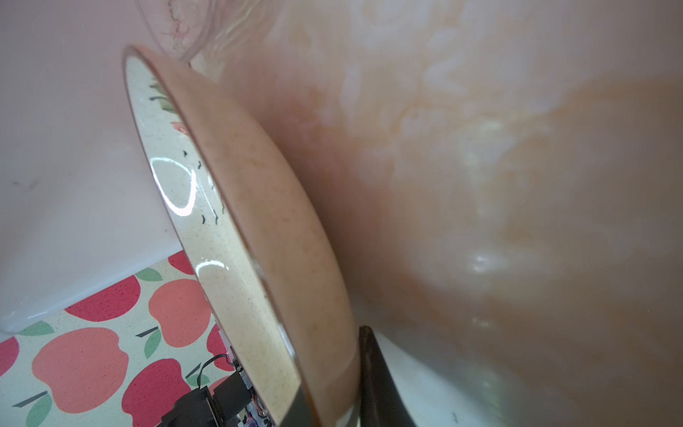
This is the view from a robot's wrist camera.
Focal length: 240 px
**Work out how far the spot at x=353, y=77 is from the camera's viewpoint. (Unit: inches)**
2.7 in

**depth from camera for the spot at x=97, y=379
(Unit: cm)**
57.2 cm

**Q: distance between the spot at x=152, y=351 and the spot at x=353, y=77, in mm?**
872 mm

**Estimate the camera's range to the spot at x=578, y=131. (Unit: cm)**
4.0 cm

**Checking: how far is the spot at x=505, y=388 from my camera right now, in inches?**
2.6 in

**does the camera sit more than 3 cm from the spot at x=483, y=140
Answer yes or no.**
yes

